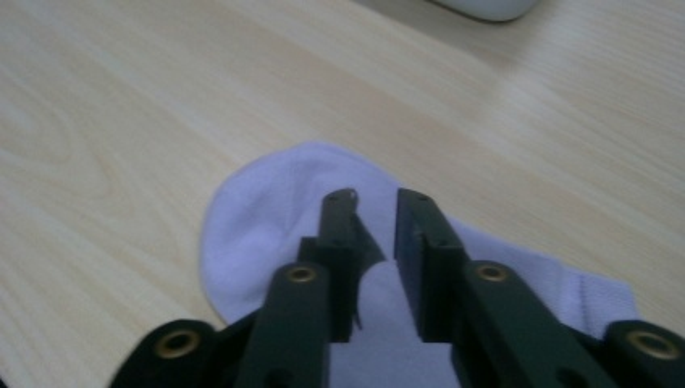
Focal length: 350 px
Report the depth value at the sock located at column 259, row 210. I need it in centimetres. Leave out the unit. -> 15.0
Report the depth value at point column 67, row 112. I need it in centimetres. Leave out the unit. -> 17.8
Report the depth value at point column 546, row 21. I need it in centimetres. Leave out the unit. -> 22.5
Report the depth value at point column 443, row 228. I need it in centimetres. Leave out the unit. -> 8.1
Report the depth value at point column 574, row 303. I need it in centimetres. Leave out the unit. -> 13.2
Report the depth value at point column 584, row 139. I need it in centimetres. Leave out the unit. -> 18.0
